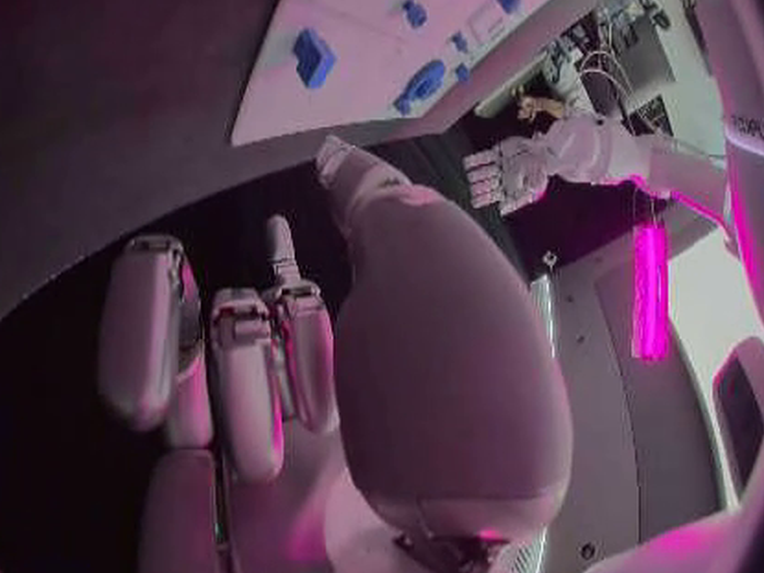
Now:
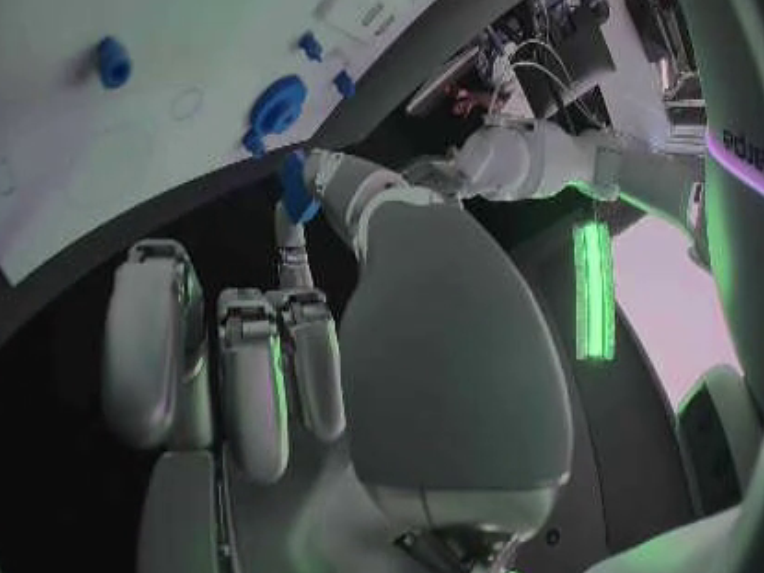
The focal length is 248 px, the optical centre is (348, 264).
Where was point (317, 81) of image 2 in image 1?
[450, 67]
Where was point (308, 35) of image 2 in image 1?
[459, 34]
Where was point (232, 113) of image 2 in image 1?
[402, 77]
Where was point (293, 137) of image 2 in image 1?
[414, 112]
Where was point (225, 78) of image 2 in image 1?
[414, 49]
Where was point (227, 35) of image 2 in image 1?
[430, 22]
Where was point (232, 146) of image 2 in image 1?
[387, 104]
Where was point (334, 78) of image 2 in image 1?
[456, 68]
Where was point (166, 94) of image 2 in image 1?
[389, 46]
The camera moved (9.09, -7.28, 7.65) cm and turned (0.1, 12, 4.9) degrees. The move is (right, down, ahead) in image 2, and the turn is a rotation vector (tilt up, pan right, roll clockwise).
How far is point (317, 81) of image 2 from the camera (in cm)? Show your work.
Match in image 1: (450, 67)
Lens distortion: too large to triangulate
Depth by eye ≈ 24.4 cm
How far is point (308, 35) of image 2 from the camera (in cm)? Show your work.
Match in image 1: (459, 34)
Lens distortion: too large to triangulate
Depth by eye ≈ 16.2 cm
